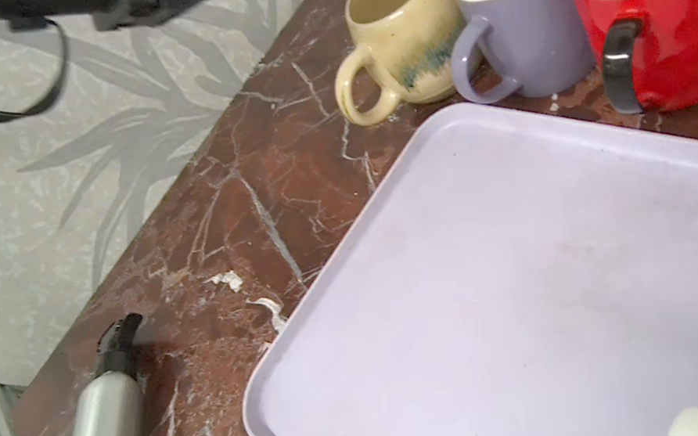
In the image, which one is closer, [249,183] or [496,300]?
[496,300]

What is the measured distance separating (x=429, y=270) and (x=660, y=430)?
16.6 cm

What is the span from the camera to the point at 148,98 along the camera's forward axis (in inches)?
28.25

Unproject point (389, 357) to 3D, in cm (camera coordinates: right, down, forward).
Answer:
(2.6, 8.4, 32.8)

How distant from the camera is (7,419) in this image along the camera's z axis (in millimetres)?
599

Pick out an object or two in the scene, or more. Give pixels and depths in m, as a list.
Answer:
- tray (489,280): 0.313 m

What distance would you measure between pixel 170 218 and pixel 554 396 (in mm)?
481

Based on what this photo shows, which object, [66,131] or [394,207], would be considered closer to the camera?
[394,207]

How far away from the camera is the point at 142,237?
63.7 cm

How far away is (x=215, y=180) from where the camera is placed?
0.604 m

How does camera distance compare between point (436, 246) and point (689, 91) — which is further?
point (436, 246)

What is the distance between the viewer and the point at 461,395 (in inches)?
11.17

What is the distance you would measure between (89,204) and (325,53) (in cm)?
34.4

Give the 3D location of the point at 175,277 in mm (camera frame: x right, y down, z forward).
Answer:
(-169, 58, 546)

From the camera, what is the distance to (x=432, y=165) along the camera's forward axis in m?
0.399

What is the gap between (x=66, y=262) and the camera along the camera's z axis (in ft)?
2.281

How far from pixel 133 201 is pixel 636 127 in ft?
2.023

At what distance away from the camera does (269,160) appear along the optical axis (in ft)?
1.827
